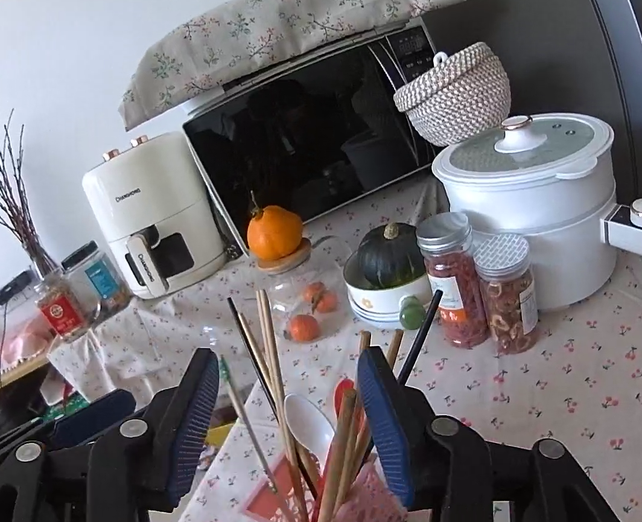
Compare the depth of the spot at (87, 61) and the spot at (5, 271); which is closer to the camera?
The spot at (87, 61).

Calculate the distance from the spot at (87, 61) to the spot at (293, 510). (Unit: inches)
Approximately 39.7 inches.

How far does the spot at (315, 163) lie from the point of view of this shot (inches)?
Approximately 23.6 inches.

